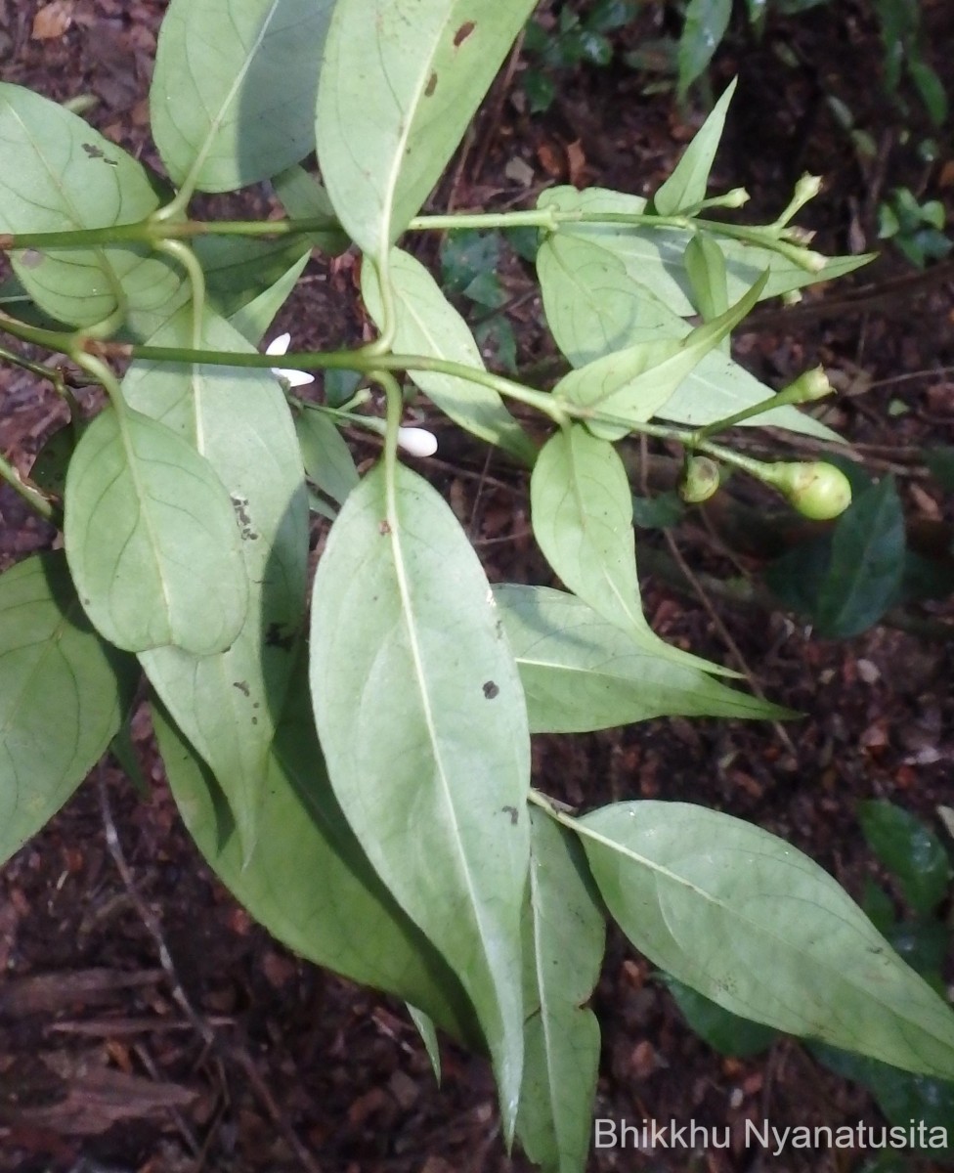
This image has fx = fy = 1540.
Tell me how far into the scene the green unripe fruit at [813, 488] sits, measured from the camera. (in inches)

8.8 in

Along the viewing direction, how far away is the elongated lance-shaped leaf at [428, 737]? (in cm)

23.1 cm

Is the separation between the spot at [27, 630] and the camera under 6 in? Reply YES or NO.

NO

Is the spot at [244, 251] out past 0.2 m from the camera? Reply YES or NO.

YES

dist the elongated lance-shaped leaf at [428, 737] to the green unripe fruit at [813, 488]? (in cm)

6.8 cm

